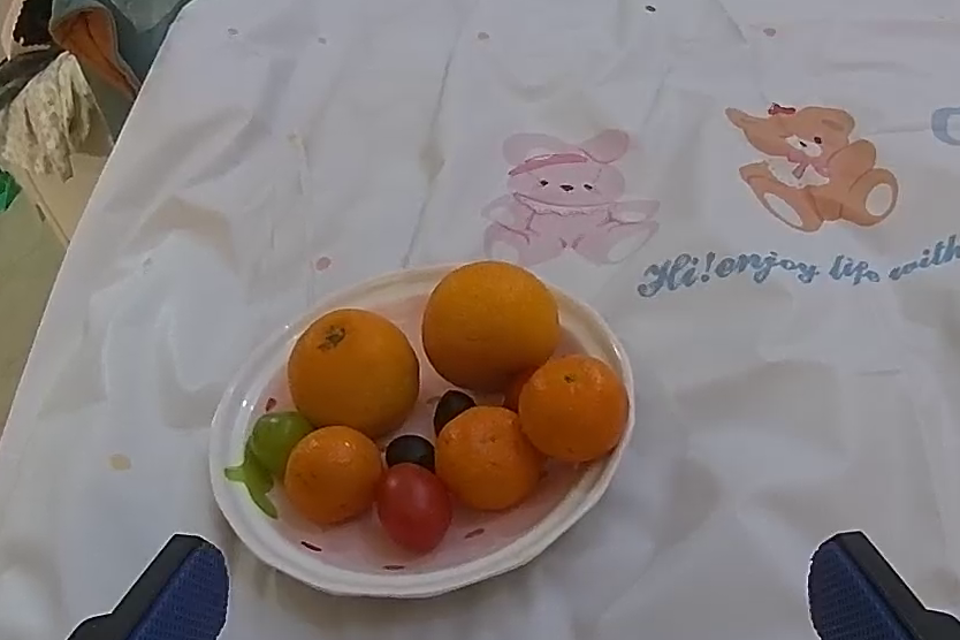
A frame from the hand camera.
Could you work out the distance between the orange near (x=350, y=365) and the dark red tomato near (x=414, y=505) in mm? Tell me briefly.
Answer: About 72 mm apart.
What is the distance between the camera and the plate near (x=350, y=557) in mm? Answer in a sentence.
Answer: The plate near (x=350, y=557) sits about 278 mm away.
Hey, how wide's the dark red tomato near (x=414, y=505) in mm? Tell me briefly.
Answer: About 33 mm, judging by the image.
